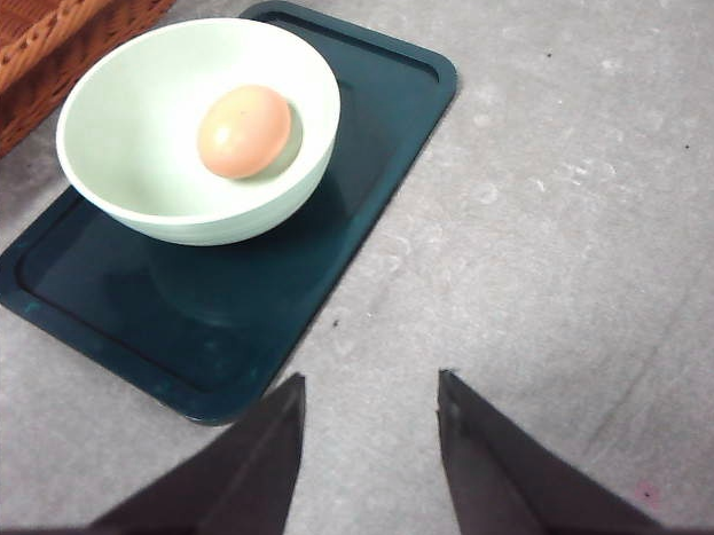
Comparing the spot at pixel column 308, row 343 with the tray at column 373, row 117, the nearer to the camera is the spot at pixel column 308, row 343.
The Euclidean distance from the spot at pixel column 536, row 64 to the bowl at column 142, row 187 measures 25.9 cm.
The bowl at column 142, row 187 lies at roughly 27.2 cm from the camera.
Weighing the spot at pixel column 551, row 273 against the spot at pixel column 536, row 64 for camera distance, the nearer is the spot at pixel column 551, row 273.
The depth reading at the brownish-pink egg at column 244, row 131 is 26.7 cm.
